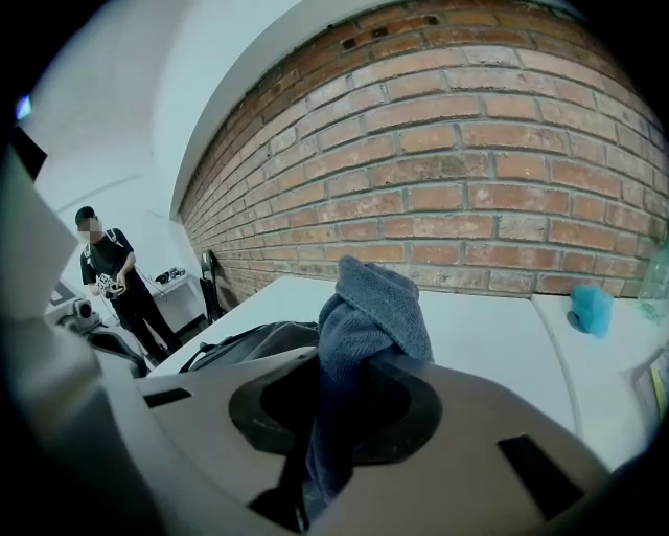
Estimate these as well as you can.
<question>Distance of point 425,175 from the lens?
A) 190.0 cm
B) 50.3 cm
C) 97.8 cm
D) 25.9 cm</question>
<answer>D)</answer>
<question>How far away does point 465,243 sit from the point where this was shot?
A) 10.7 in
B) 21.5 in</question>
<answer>A)</answer>
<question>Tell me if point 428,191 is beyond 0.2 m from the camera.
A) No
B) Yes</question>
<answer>B)</answer>
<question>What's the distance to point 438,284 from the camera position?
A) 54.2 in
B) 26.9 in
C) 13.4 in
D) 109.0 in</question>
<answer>C)</answer>
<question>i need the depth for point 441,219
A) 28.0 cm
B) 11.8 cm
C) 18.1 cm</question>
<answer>A)</answer>
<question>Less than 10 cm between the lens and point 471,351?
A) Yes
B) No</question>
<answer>B)</answer>
